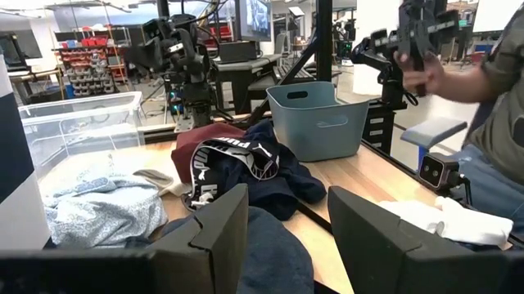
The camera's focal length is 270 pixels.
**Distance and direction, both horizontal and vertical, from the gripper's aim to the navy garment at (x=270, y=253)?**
Move 0.1 inches to the left and 7.1 inches down to align with the navy garment at (x=270, y=253).

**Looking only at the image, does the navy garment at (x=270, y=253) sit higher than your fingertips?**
No.

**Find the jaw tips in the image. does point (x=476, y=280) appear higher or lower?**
In the image, point (x=476, y=280) appears lower than the jaw tips.

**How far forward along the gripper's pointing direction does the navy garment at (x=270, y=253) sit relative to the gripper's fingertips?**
6.7 inches or so.

